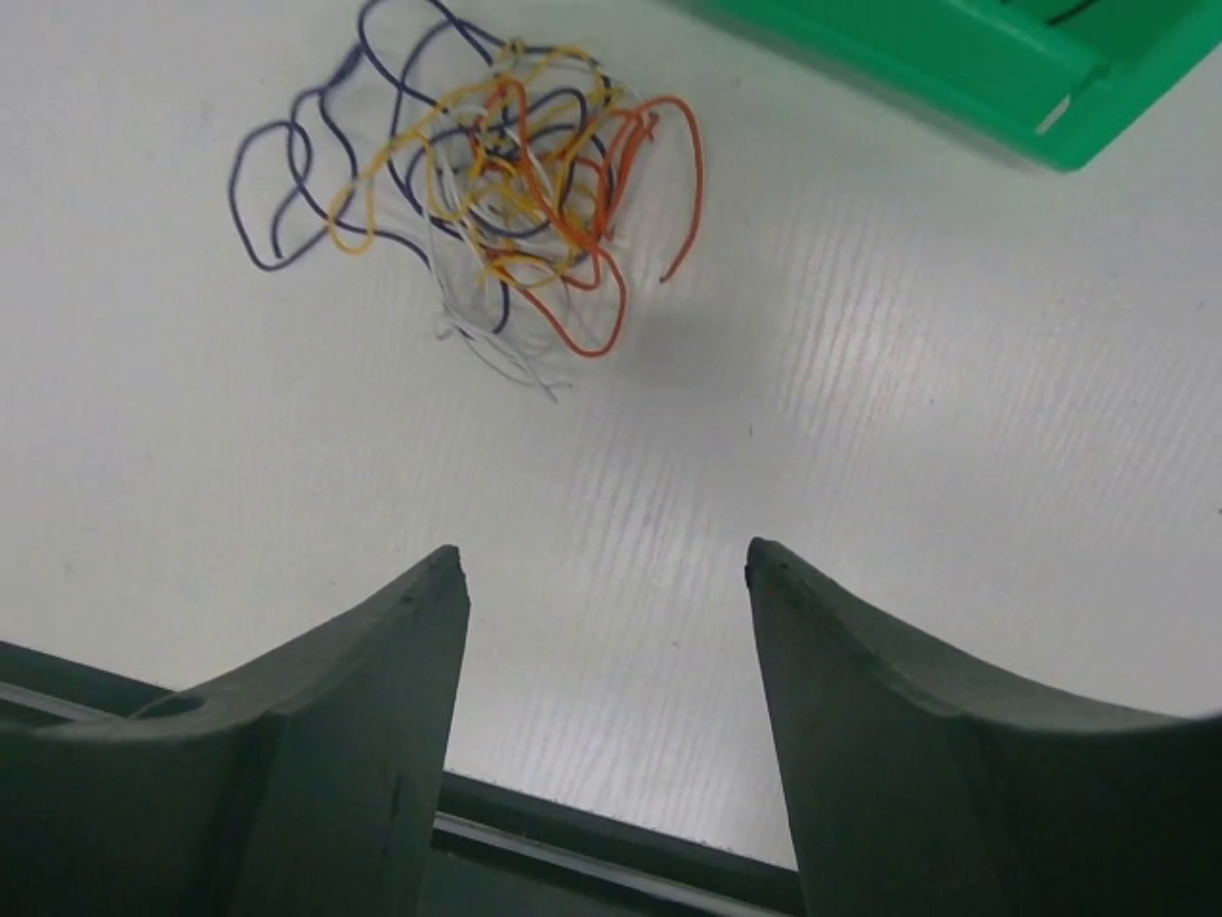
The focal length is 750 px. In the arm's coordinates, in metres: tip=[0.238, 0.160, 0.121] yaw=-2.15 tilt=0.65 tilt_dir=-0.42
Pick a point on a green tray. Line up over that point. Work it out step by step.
Green tray: at (1051, 75)
Going straight down, the gripper lands at: (651, 443)
Offset right in the picture ≈ 0.100 m
Offset up in the picture ≈ 0.103 m
Picture right, in the arm's axes = (cos(yaw), sin(yaw)) = (cos(-2.15), sin(-2.15)) = (-0.547, -0.837)
Picture up, in the arm's axes = (-sin(yaw), cos(yaw)) = (0.837, -0.547)
Move = offset right × picture right + offset up × picture up = 0.100 × (-0.547, -0.837) + 0.103 × (0.837, -0.547) = (0.032, -0.140) m
Goal = tip + move = (0.238, 0.160) + (0.032, -0.140) = (0.270, 0.020) m
Length of the move = √(0.032² + (-0.140)²) = 0.144 m
Lined up before the move (within 0.02 m)? 0.144 ≥ 0.02, so no
